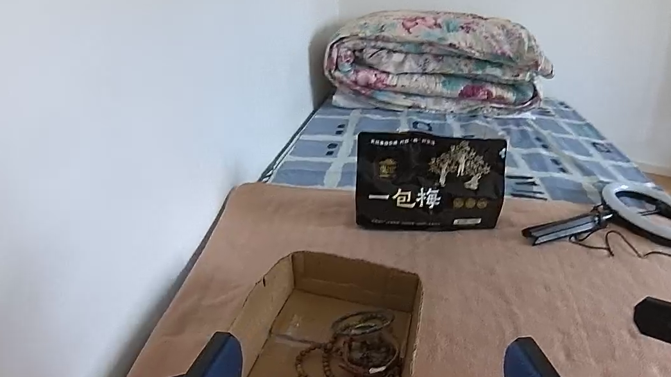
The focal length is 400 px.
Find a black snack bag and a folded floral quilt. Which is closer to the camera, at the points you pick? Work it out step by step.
Black snack bag: pixel (431, 190), depth ≈ 59.5 cm
Folded floral quilt: pixel (434, 59), depth ≈ 113.2 cm
Depths: 59.5 < 113.2
Closer: black snack bag
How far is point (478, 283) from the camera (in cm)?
52.0
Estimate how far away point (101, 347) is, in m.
0.348
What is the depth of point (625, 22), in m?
1.323
